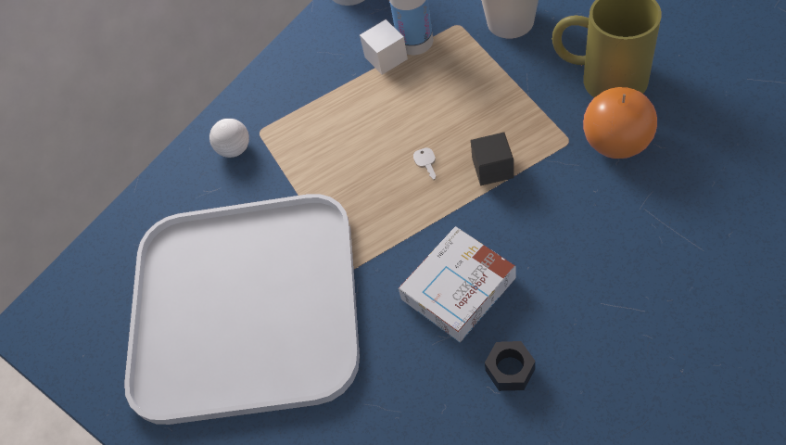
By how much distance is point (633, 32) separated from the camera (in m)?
0.859

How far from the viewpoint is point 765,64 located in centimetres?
86.7

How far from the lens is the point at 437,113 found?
892 mm

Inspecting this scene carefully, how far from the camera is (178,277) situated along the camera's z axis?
2.698 ft

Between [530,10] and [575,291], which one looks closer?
[575,291]

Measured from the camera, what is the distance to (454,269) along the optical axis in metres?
0.759

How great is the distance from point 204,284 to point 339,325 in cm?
15.2

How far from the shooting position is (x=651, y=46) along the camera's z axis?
80.6cm

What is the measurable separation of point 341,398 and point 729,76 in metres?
0.534

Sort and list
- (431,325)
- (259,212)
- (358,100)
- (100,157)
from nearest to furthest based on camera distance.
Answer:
(431,325)
(259,212)
(358,100)
(100,157)

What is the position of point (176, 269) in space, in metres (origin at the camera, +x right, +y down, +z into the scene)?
(-0.223, 0.048, 0.828)

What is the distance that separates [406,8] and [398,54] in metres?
0.060

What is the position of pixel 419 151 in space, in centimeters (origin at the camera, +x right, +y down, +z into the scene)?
(2.8, -7.6, 86.4)

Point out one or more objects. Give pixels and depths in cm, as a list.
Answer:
- block [492,158]: 80.6 cm
- nut [514,352]: 72.0 cm

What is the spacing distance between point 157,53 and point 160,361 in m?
0.611

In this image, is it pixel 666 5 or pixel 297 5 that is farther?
pixel 297 5

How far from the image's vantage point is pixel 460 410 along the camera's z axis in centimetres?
71.3

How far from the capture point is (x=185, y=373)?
0.765 metres
